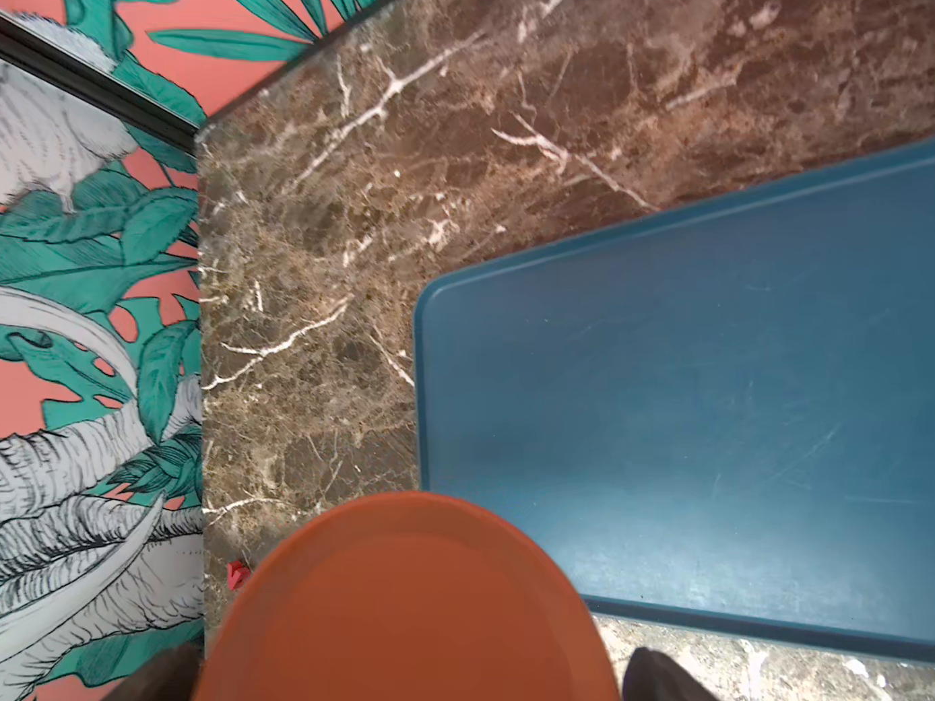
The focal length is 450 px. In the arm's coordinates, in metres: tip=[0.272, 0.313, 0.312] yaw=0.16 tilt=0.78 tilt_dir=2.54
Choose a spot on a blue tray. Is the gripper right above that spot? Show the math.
Blue tray: pixel (746, 392)
Where the gripper would land: (643, 497)
Offset right in the picture ≈ 0.062 m
Offset up in the picture ≈ 0.070 m
Picture right, in the arm's axes = (cos(yaw), sin(yaw)) = (cos(0.16), sin(0.16)) = (0.987, 0.159)
Picture up, in the arm's axes = (-sin(yaw), cos(yaw)) = (-0.159, 0.987)
Move = offset right × picture right + offset up × picture up = 0.062 × (0.987, 0.159) + 0.070 × (-0.159, 0.987) = (0.050, 0.079) m
Target = tip + move = (0.272, 0.313) + (0.050, 0.079) = (0.322, 0.392) m
Length of the move = √(0.050² + 0.079²) = 0.093 m
Lined up (within 0.02 m)? 0.093 ≥ 0.02, so no
